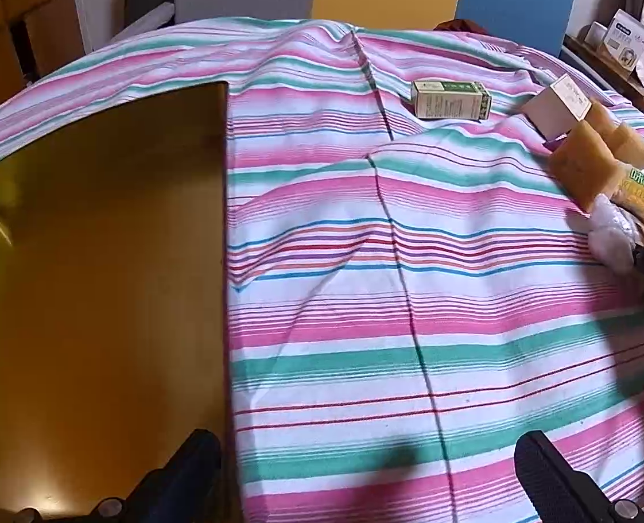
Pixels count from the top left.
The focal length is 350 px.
How far back from the lens is the spot at (351,252)? Report lengths in cm. About 19cm
What's the 3D distance the spot at (617,349) to the spot at (456,522)? Report lengths in cm. About 16cm
Can you tell how far the spot at (262,293) is from the camera? Report lengths in cm. About 18cm
